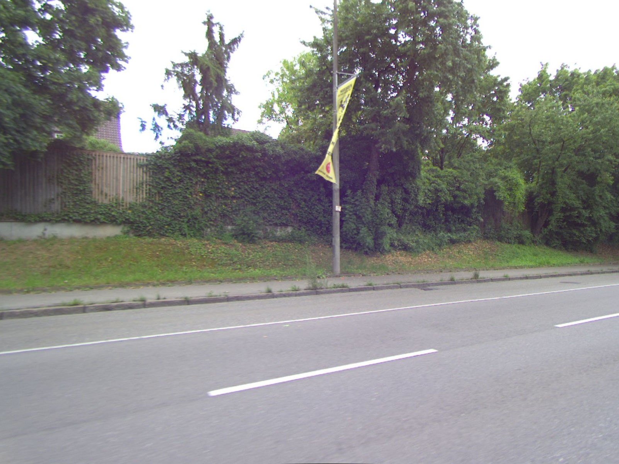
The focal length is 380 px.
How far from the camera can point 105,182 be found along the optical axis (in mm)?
13909

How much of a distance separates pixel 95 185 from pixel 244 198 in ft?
17.6

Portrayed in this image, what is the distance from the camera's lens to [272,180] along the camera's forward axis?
55.7ft

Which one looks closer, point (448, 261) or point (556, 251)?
point (448, 261)

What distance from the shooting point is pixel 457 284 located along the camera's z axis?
42.0 ft

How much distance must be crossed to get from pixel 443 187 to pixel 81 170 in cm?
1651

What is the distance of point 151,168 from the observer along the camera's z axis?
572 inches

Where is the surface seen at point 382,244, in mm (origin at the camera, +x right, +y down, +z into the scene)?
(3339, 550, 17118)

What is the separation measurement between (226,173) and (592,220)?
24671mm

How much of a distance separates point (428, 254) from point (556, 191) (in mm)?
11309

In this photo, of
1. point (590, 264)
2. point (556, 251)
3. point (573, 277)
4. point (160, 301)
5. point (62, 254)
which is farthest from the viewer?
point (556, 251)

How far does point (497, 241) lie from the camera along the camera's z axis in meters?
22.9

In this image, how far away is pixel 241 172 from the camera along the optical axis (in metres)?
16.0

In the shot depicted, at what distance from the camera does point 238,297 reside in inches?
385

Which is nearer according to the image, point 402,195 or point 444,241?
point 402,195

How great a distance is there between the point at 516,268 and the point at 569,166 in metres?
12.7

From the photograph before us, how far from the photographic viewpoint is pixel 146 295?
30.6 feet

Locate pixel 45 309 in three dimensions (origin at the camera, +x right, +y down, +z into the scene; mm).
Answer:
(-5304, 1509, 7959)

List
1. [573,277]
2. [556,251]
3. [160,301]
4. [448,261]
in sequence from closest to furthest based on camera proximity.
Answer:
[160,301], [573,277], [448,261], [556,251]

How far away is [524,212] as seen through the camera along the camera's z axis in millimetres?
25984

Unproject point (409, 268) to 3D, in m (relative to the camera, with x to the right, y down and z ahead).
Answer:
(4.25, 1.49, 16.04)

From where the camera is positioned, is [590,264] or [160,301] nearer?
[160,301]

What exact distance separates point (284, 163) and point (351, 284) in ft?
23.7
